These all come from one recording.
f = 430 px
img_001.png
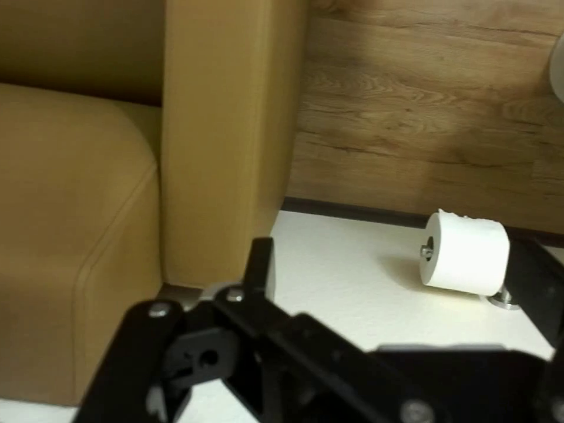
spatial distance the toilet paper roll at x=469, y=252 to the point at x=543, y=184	63.7 cm
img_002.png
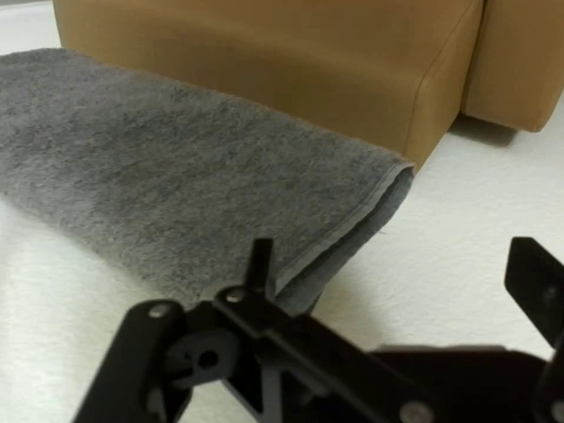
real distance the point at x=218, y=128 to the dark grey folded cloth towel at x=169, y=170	5.5 cm
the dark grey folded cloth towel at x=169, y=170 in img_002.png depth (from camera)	27.9 cm
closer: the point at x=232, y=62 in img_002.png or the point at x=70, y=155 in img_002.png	the point at x=70, y=155 in img_002.png
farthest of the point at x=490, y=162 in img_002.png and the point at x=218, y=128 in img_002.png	the point at x=490, y=162 in img_002.png
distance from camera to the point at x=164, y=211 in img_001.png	48.5 cm
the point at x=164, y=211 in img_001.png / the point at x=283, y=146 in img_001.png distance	31.5 cm
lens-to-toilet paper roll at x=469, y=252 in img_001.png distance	62.4 cm
